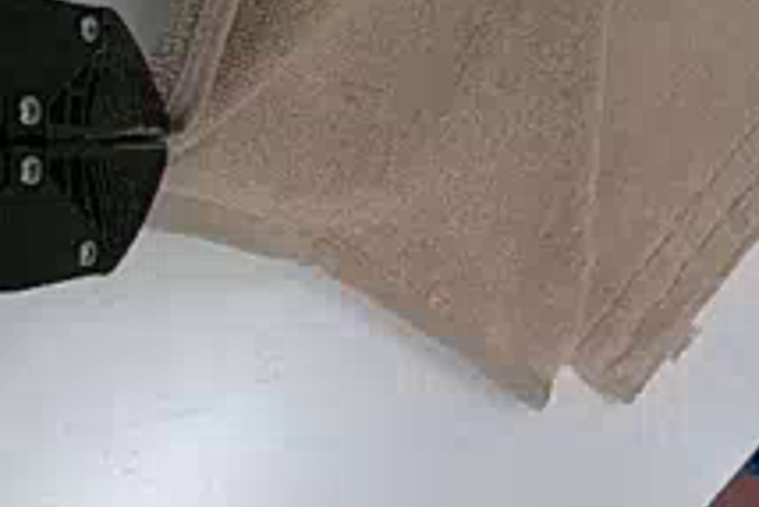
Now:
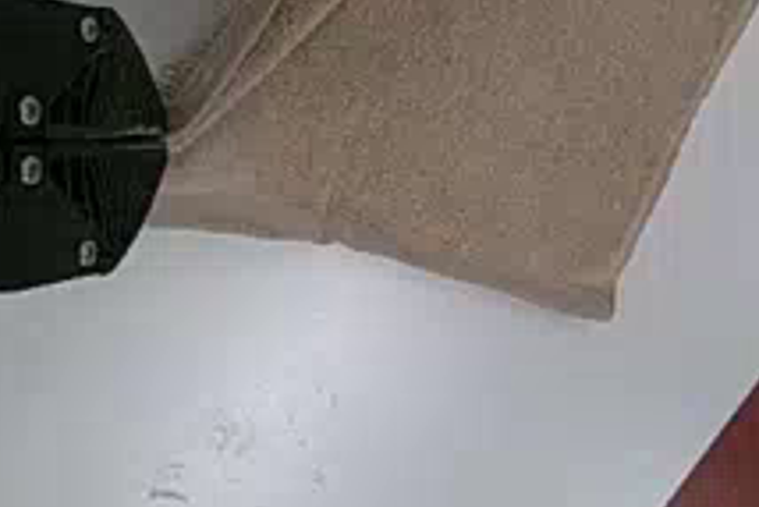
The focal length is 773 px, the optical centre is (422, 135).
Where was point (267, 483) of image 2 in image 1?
out of view
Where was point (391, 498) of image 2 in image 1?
out of view
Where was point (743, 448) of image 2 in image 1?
out of view
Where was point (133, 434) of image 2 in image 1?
out of view
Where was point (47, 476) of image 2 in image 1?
out of view
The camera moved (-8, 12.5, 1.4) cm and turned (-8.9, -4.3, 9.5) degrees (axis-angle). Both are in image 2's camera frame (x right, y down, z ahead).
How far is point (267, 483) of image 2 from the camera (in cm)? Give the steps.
Same point in image 1: out of view, so can't triangulate
Estimated depth ≈ 33.9 cm
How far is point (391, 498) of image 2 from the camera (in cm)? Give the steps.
Same point in image 1: out of view, so can't triangulate
Estimated depth ≈ 37.8 cm
